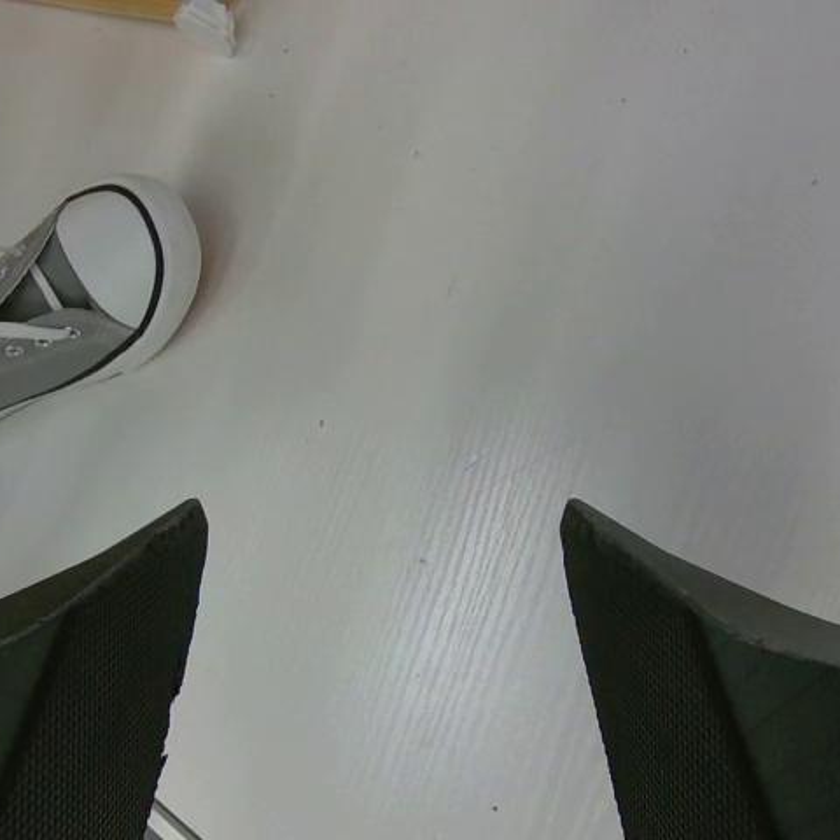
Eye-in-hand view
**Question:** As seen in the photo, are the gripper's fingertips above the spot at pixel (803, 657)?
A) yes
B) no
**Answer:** A)

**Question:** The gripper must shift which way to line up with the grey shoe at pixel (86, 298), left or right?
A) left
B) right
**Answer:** A)

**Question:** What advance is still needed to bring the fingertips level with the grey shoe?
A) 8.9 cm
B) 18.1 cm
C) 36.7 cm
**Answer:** B)

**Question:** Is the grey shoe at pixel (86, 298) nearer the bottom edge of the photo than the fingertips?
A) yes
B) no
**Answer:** B)

